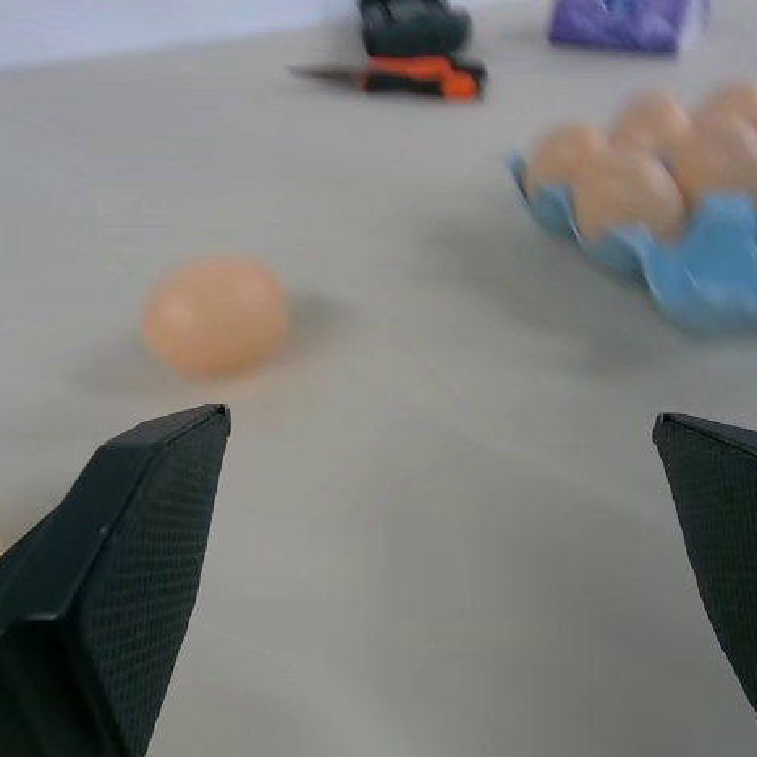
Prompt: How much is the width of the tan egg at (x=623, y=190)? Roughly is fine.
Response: About 4cm.

